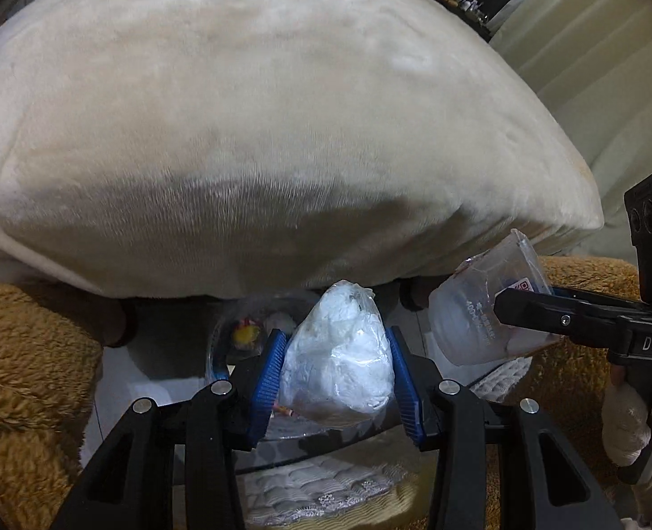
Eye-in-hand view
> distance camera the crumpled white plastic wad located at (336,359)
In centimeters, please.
Approx. 8.9 centimeters.
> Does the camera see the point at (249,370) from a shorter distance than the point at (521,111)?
Yes.
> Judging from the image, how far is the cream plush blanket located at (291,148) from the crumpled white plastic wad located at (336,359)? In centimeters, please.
Approx. 10.7 centimeters.
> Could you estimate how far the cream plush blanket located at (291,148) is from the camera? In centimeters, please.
Approx. 13.7 centimeters.
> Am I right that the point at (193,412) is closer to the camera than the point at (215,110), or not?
Yes.
